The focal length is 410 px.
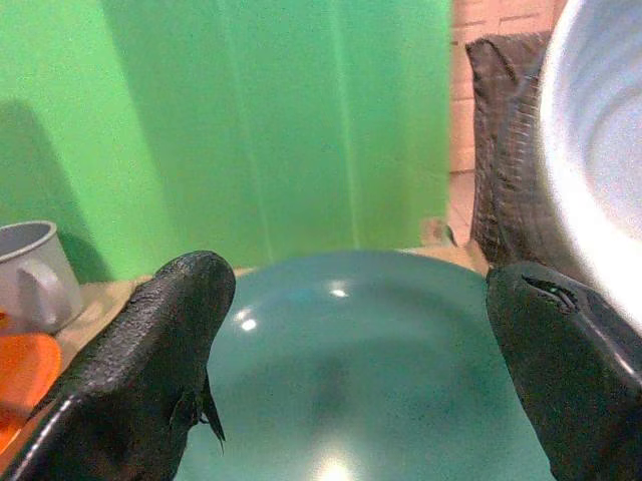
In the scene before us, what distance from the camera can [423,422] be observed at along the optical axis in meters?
0.213

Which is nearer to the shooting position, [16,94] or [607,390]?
[607,390]

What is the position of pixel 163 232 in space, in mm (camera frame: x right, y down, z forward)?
(-159, -6, 400)

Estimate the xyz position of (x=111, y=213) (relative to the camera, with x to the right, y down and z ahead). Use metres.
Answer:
(-0.205, -0.025, 0.392)

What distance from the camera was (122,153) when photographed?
36.8cm

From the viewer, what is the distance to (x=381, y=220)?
1.288ft

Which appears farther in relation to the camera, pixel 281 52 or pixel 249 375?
pixel 281 52

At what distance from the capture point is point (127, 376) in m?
0.058

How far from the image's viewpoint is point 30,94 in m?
0.347

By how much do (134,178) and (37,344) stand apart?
0.160 metres

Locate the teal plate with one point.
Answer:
[351,371]

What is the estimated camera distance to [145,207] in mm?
389

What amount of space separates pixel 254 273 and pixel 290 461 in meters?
0.149

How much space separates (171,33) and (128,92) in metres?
0.063

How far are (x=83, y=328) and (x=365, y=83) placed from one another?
1.051ft

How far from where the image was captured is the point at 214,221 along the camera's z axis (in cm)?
39.4

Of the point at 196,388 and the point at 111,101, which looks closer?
the point at 196,388

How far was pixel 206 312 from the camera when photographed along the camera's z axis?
0.084 metres
